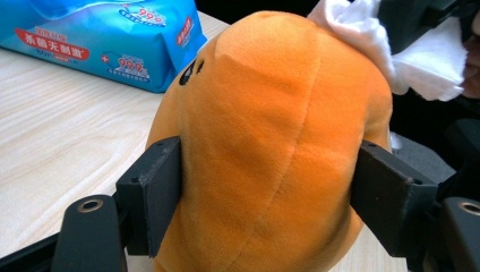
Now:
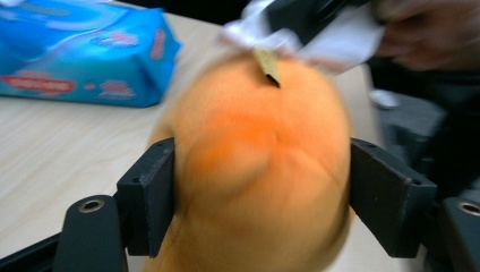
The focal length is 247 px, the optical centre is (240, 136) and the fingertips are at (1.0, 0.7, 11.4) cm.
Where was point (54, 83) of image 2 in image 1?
[70, 47]
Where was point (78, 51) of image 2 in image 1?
[103, 19]
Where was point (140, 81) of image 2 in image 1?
[160, 63]
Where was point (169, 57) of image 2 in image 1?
[193, 48]
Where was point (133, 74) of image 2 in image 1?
[154, 54]
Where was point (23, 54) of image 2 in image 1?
[46, 11]
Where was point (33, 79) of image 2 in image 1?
[49, 40]
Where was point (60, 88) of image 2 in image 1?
[75, 55]
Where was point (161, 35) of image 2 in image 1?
[189, 24]
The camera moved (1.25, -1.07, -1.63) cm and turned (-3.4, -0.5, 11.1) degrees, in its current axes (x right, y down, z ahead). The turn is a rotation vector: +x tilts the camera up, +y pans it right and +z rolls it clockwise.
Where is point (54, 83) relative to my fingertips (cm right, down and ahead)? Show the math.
Same point in image 1: (70, 47)
Lens distortion: small
Without the rotation = (70, 47) rotated by (3.4, 0.5, -11.1) degrees = (54, 66)
Shift in y = 66 - 83 = -17 px
Pixels from centre = 66 - 136 = -70 px
Depth = (focal length * move down - pixels from centre * move ahead) / shift = (247 * (-1.07) - (-70) * (-1.63)) / (-17) = (-264.29 - 114.1) / (-17) = -378.39 / (-17) = 22.3 cm
Right of the camera ~ -17.0 cm
Down from the camera ~ -4.8 cm
Offset = (right, down, depth) - fingertips = (-17.0, -4.8, 22.3) - (1.0, 0.7, 11.4) = (-18.0, -5.5, 10.9) cm
If I closed now, would that point be between the fingertips? no
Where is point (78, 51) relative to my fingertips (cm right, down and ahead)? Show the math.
Same point in image 1: (103, 19)
Lens distortion: small
Without the rotation = (103, 19) rotated by (3.4, 0.5, -11.1) degrees = (80, 31)
Shift in y = 31 - 51 = -20 px
Pixels from centre = 31 - 136 = -105 px
Depth = (focal length * move down - pixels from centre * move ahead) / shift = (247 * (-1.07) - (-105) * (-1.63)) / (-20) = (-264.29 - 171.15) / (-20) = -435.44 / (-20) = 21.8 cm
Right of the camera = (x - centre x) * depth / focal length = (78 - 240) * 21.8 / 247 = -14.3 cm
Down from the camera = (y - centre y) * depth / focal length = (51 - 136) * 21.8 / 247 = -7.5 cm
Offset = (right, down, depth) - fingertips = (-14.3, -7.5, 21.8) - (1.0, 0.7, 11.4) = (-15.3, -8.2, 10.4) cm
If I closed now, would that point be between the fingertips? no
